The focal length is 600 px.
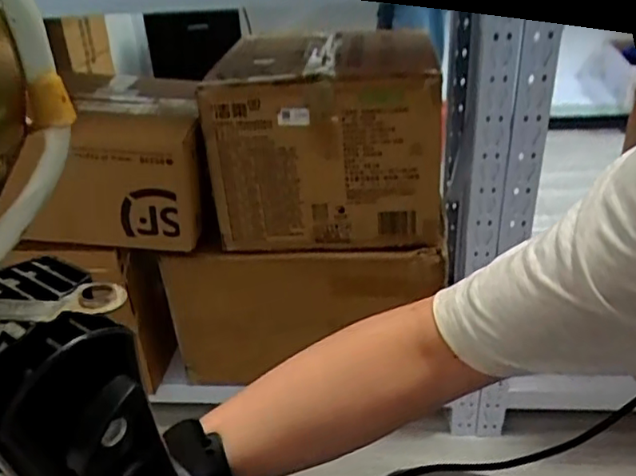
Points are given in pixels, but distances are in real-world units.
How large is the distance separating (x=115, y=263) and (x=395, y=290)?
0.491m

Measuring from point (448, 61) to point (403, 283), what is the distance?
0.523 metres

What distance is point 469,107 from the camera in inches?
53.49

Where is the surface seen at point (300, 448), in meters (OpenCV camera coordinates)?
(-0.012, 0.144, 0.410)

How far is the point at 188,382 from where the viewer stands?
120.7cm

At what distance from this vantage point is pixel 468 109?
4.468 ft

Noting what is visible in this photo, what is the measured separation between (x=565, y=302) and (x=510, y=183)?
0.655 m

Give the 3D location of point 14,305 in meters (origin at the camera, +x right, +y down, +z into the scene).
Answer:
(-0.078, 0.017, 0.155)

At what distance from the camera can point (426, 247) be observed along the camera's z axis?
3.405ft

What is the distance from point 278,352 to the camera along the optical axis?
3.898 ft

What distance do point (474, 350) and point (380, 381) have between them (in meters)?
0.069

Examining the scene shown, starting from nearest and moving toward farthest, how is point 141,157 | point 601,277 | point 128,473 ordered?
point 128,473 → point 601,277 → point 141,157

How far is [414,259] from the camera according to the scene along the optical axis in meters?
1.040

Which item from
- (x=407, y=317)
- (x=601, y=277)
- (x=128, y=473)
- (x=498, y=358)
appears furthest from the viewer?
(x=407, y=317)

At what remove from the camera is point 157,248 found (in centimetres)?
102.4

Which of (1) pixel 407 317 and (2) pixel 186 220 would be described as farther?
(2) pixel 186 220

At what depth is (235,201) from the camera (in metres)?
1.016

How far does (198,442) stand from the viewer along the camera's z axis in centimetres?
39.2

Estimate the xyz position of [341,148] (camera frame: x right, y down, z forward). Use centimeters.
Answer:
(3.9, -14.7, 98.8)

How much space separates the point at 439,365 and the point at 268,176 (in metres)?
0.631

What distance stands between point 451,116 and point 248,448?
1074mm

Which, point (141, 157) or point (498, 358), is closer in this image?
point (498, 358)
